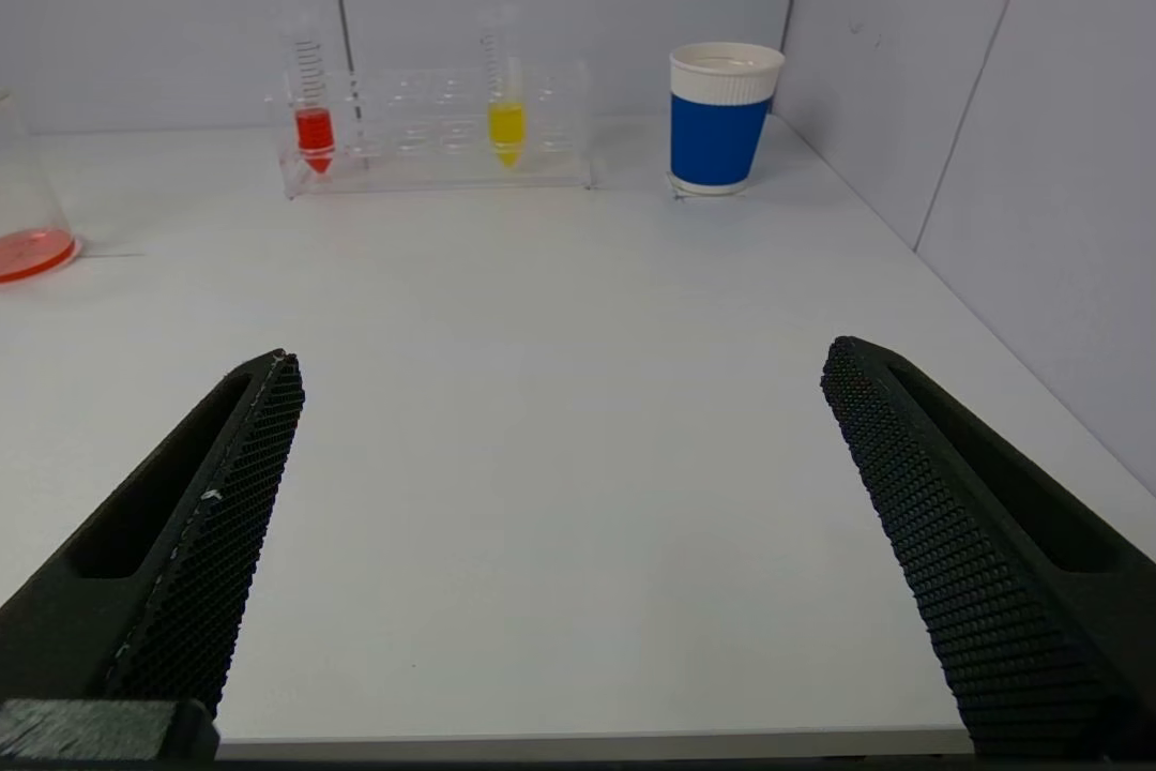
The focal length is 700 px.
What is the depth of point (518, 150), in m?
0.53
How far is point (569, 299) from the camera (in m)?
0.41
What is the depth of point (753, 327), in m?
0.38
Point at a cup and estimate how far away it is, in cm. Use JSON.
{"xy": [725, 73], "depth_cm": 45.5}
